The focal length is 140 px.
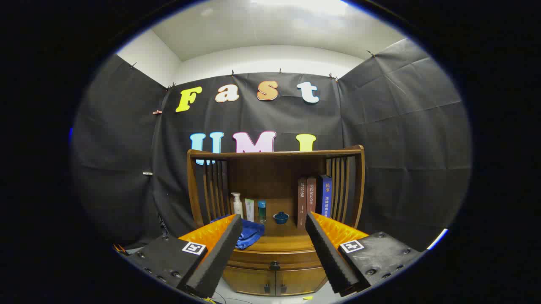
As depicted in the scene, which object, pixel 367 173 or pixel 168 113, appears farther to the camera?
pixel 168 113

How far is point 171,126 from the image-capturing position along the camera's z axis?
101.1 cm

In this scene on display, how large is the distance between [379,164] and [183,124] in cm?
160.2

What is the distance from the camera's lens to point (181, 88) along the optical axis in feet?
3.490

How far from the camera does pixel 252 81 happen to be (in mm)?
1121

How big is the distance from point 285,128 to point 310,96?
448 mm

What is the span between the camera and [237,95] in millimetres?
1095

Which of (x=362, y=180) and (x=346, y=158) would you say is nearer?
(x=362, y=180)

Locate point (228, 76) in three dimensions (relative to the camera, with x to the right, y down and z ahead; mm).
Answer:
(-458, -953, 1119)

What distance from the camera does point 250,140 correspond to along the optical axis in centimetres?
103.0

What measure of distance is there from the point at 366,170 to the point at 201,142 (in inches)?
51.17

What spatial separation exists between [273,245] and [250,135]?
861 millimetres

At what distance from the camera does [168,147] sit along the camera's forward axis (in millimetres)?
992

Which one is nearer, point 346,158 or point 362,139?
point 346,158

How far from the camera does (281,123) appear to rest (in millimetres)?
1059

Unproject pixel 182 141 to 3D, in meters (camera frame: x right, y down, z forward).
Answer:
(-0.791, -0.166, 1.014)

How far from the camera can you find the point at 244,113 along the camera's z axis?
1065 millimetres
